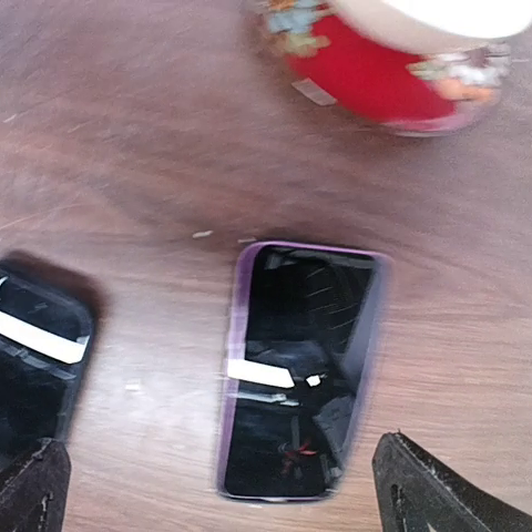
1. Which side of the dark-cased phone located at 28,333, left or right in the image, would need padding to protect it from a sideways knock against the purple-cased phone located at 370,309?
right
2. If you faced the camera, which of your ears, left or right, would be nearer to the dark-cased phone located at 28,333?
right
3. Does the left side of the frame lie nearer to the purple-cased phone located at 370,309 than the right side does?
no
